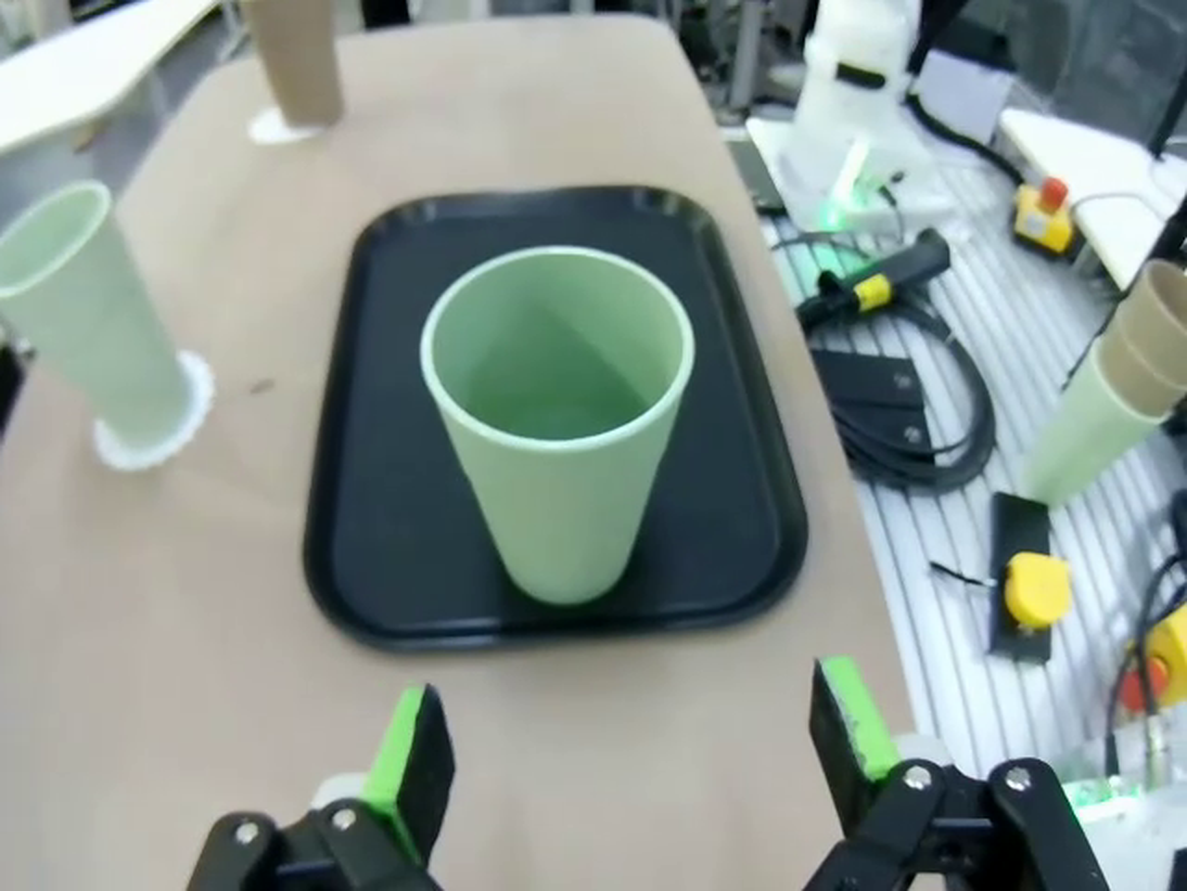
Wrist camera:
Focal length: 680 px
### Of the tray and the cup located at (x=1095, y=427), which is a longer way from the camera?
the cup

### What does the tray measure across in millimeters?
260 mm

